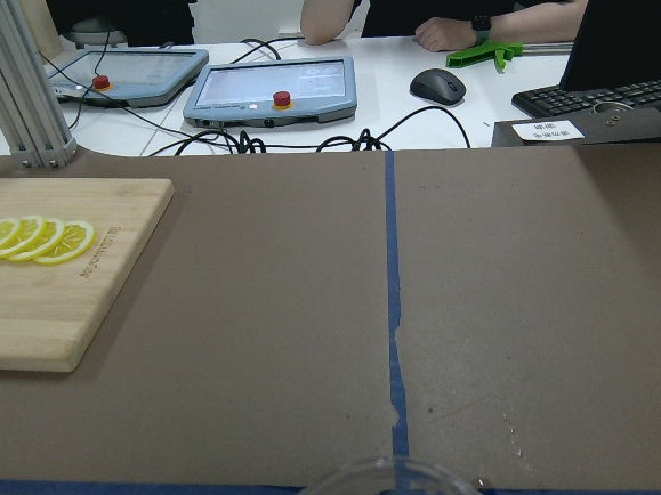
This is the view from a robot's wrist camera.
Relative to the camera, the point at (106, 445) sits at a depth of 13.6 inches.
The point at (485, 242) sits 18.8 inches from the camera.
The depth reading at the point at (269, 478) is 12.7 inches.
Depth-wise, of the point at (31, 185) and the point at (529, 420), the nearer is the point at (529, 420).
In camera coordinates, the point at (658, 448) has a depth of 12.6 inches.
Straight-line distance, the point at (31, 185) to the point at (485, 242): 18.6 inches.
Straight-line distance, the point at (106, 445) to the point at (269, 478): 4.4 inches.
